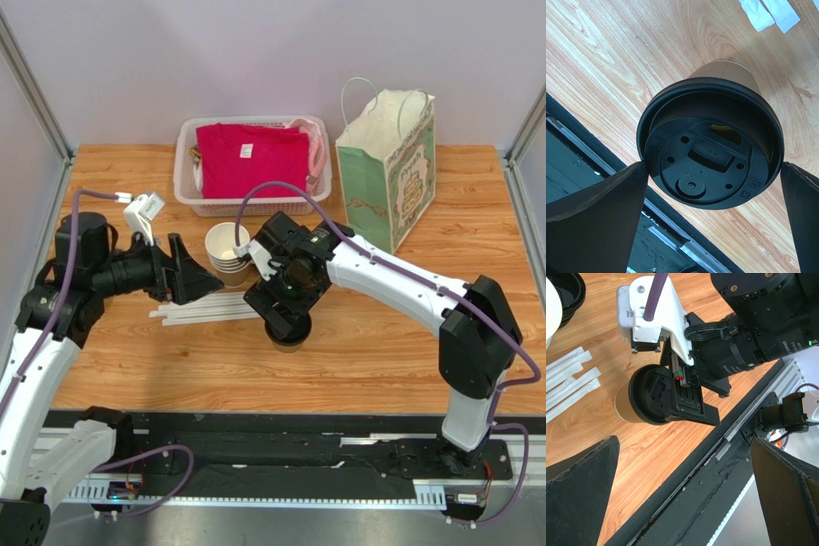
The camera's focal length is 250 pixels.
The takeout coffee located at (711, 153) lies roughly 1.6 cm from the fingertips.
